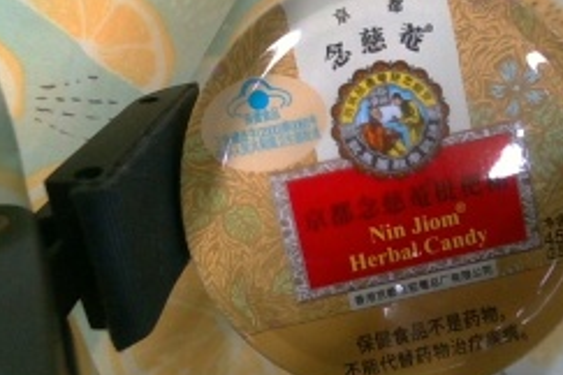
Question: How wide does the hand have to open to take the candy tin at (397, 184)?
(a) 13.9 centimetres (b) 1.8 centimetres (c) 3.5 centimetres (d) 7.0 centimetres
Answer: d

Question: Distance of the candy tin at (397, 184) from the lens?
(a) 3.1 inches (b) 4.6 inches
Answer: a

